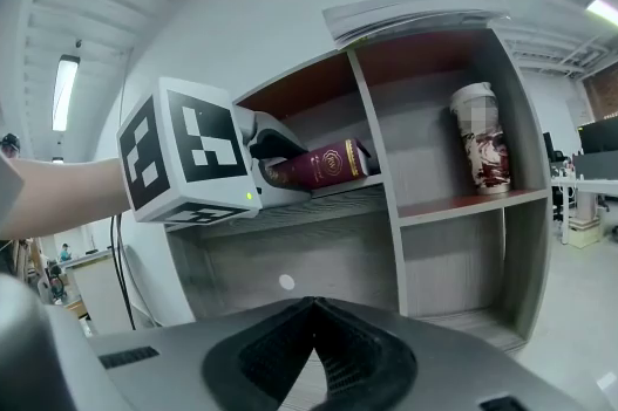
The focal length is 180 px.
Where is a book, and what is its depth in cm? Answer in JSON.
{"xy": [340, 162], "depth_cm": 19.4}
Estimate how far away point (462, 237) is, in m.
0.308
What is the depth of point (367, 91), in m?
0.213
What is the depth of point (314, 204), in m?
0.391
